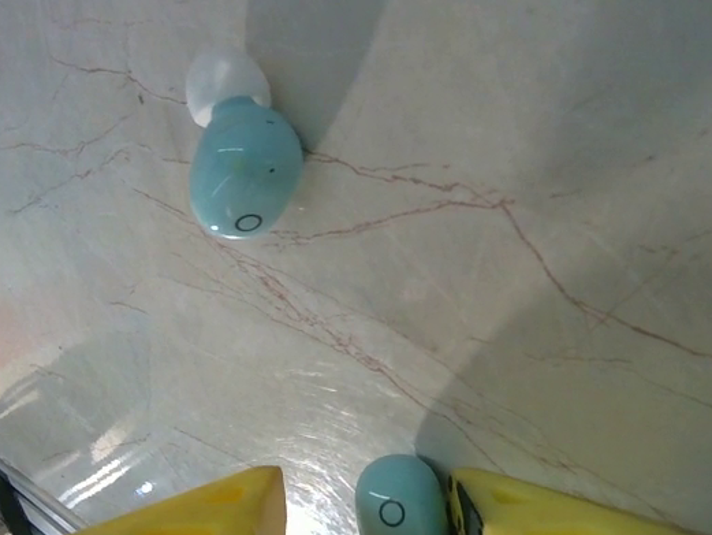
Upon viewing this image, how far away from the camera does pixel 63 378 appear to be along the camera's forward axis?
19.3 cm

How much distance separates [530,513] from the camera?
0.07m

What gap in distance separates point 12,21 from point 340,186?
3.77 inches

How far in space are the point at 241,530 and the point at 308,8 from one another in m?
0.07

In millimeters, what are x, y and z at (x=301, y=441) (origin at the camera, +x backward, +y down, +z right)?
(-113, 37, -12)

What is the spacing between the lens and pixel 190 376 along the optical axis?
13.4cm

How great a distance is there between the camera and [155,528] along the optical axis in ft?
0.23

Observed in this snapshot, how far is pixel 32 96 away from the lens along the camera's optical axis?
0.13 meters

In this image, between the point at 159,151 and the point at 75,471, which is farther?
the point at 75,471

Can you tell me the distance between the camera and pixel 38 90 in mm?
127

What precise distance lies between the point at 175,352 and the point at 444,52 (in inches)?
3.93

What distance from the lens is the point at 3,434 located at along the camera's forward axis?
0.29 meters

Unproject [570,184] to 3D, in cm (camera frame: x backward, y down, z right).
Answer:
(-6.1, -0.9, 2.4)

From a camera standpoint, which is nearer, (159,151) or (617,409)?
(617,409)

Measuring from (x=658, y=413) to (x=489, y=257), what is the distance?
0.03 metres

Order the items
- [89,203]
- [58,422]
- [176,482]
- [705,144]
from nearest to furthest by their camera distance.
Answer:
[705,144] → [89,203] → [176,482] → [58,422]

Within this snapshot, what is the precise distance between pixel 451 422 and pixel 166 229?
0.235ft

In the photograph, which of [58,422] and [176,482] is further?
[58,422]

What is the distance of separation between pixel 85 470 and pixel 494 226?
0.727 feet

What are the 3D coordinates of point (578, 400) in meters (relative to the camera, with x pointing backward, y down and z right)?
(-0.070, 0.018, 0.029)

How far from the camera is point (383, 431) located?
9.6 cm

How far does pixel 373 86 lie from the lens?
7.2 cm

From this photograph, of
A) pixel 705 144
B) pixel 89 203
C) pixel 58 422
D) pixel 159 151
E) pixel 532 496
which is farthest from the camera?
pixel 58 422
